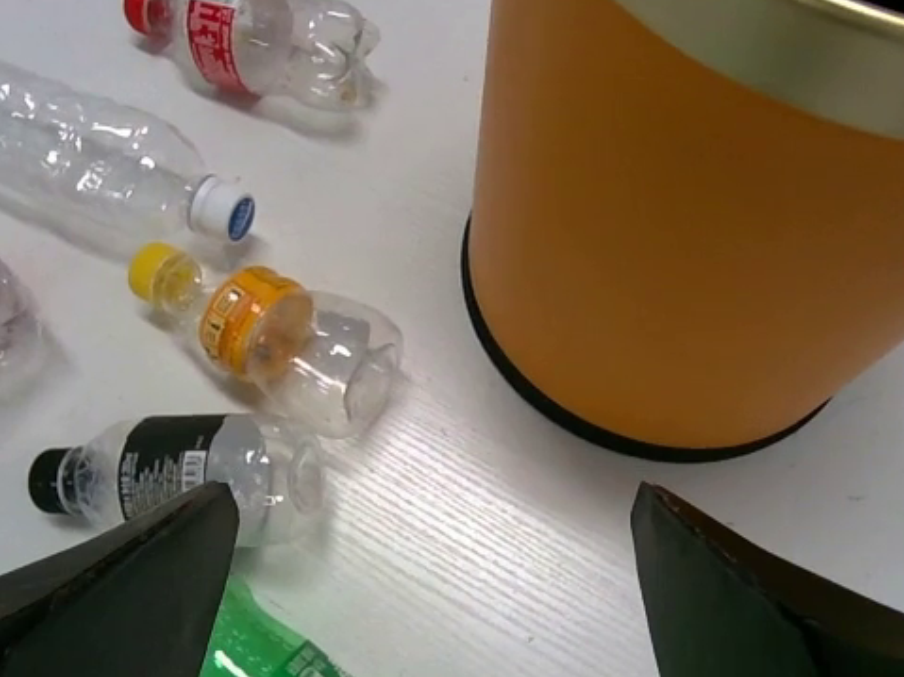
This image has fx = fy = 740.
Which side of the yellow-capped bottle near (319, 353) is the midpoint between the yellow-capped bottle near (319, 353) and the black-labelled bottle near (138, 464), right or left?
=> left
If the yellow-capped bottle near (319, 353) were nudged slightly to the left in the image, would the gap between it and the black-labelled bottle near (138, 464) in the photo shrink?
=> yes
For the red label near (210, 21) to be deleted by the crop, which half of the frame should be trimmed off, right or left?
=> left
